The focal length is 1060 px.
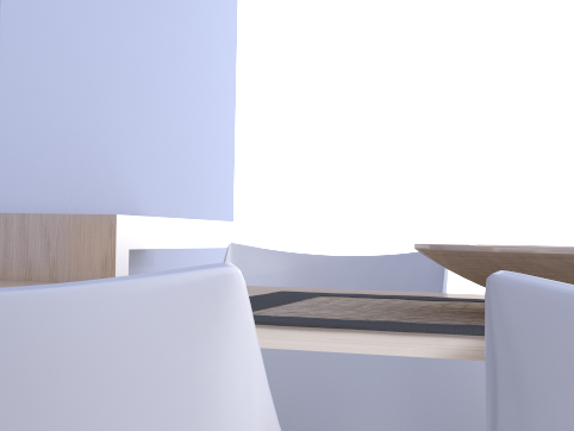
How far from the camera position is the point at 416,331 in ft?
3.38

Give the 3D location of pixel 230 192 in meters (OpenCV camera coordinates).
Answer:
(-0.22, -0.09, 4.02)

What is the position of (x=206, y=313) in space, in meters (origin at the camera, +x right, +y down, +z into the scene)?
(-0.05, 0.06, 0.60)

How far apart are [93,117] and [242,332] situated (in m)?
2.28

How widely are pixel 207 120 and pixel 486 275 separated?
104 inches

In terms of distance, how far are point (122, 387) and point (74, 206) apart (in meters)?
2.16

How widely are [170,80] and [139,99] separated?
274mm

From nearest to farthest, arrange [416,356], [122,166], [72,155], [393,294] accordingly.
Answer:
[416,356], [393,294], [72,155], [122,166]

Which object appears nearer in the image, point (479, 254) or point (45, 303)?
point (45, 303)

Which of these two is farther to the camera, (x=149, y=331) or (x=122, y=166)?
(x=122, y=166)

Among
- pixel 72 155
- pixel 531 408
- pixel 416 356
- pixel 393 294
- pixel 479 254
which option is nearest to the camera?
pixel 531 408

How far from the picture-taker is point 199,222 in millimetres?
2263

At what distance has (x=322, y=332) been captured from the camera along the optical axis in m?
1.00

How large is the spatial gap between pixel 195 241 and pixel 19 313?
1658 millimetres

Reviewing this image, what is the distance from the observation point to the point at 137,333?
0.59 meters

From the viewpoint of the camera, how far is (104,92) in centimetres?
288

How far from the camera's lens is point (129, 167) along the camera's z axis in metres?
3.05

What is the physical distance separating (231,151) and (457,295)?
2.37 metres

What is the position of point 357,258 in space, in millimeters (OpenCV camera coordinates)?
(140, 87, 2142)

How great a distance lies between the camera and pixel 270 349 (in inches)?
33.3

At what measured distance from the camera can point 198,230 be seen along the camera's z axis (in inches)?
88.8

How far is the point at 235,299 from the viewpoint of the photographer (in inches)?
23.8
